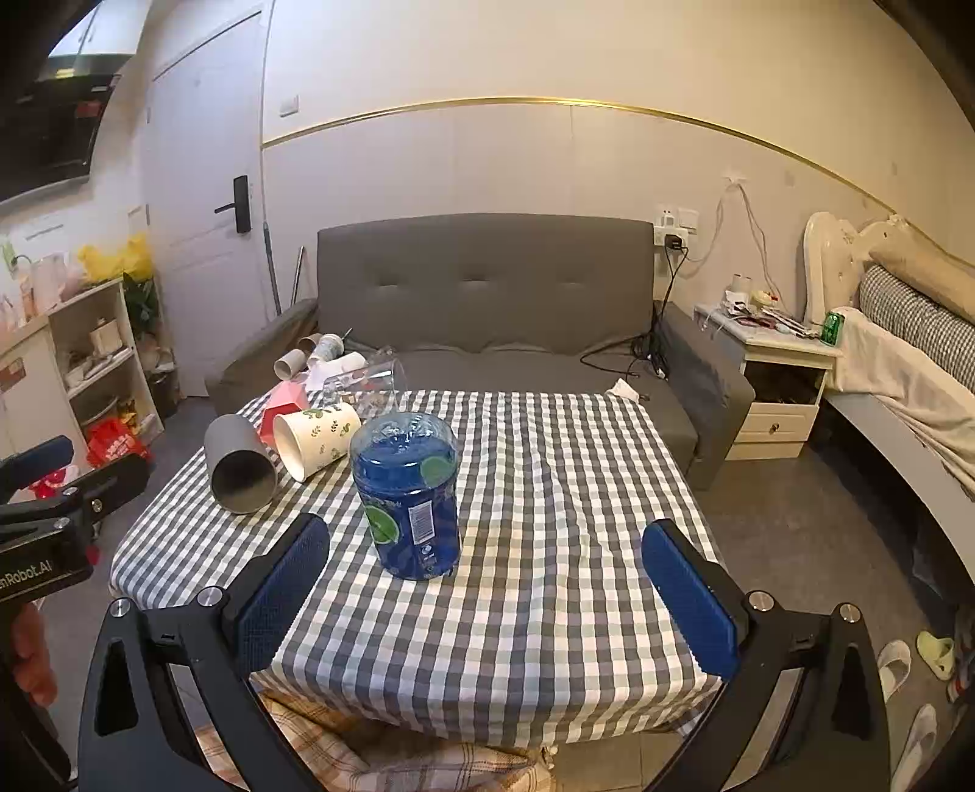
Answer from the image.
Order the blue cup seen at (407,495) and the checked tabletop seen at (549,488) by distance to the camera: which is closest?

The blue cup.

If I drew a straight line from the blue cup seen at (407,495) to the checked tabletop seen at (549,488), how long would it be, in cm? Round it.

17 centimetres.

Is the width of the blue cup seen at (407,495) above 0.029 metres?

Yes.

